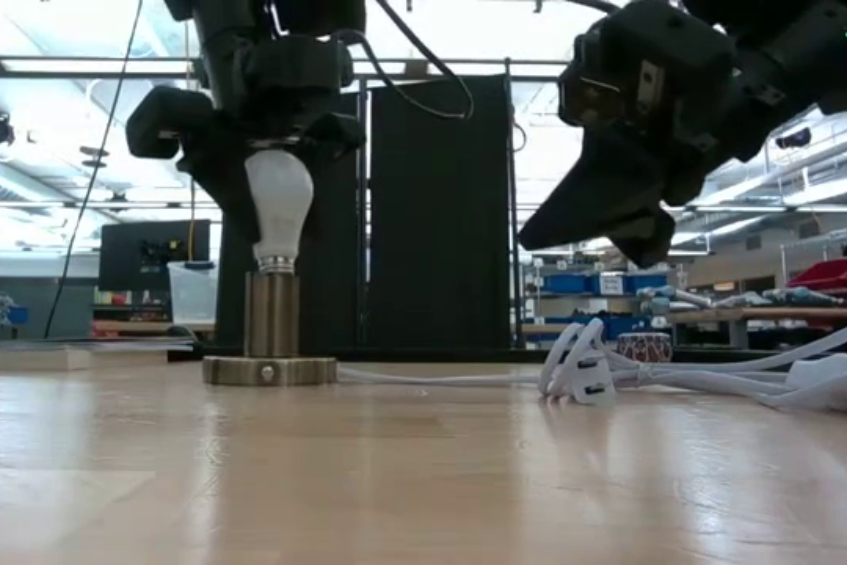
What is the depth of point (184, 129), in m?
0.35
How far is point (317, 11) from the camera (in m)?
0.39
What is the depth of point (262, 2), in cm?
39.8
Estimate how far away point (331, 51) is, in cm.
34.7
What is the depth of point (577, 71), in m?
0.32
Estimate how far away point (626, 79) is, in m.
0.30
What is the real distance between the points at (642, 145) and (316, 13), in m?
0.26
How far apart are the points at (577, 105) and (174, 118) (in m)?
0.26
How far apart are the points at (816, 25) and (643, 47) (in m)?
0.13
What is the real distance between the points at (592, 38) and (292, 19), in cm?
22.3
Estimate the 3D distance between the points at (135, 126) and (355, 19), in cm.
19.0
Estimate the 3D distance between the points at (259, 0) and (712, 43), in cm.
30.8
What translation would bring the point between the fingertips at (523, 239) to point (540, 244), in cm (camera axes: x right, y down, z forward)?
0.9, 0.3, -0.3
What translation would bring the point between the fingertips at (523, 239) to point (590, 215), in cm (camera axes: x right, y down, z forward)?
3.0, -1.1, -2.3
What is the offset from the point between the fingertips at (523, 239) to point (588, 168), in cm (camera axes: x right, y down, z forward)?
3.4, -4.0, -1.3
